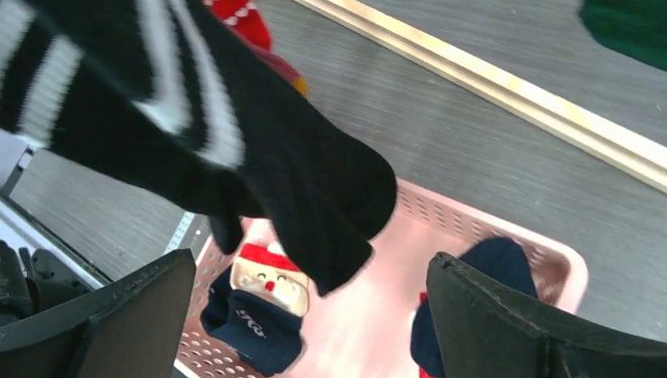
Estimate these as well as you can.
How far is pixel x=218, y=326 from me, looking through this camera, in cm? 36.4
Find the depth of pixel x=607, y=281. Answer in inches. 13.0
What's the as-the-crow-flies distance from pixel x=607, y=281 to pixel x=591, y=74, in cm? 17.8
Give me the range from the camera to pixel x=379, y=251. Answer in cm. 38.9
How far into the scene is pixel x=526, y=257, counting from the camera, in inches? 12.0
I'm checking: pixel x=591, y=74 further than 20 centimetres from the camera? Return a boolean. True
